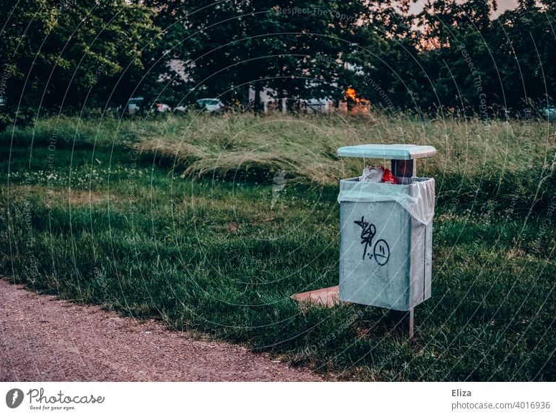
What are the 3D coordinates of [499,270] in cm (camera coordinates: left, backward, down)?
(-193, -557, 54)

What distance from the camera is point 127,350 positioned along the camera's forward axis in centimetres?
427

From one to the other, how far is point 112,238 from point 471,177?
16.9ft

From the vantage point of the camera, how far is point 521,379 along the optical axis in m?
3.68

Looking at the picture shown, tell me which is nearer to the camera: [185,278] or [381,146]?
[381,146]

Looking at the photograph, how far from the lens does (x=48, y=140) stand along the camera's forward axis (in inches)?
710

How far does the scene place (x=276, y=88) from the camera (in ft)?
81.5

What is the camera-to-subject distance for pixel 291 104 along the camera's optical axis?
2292cm

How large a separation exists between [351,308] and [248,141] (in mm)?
8511

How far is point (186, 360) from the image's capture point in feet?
13.5

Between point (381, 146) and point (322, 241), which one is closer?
point (381, 146)

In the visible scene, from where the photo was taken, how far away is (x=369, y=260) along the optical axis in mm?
4180

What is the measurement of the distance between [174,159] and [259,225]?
5732mm

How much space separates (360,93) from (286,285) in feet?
62.9

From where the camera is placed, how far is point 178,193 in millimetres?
10016

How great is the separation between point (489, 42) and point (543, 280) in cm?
1330

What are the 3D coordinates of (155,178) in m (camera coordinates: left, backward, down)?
(2.26, -11.76, -0.56)

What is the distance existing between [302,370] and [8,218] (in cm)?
519

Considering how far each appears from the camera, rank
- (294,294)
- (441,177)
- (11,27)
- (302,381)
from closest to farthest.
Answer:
(302,381)
(294,294)
(441,177)
(11,27)

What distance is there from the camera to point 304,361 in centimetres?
404

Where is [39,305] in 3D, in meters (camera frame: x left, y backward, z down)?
(1.92, -5.13, 0.78)

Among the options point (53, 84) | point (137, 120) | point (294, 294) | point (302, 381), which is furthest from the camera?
point (137, 120)
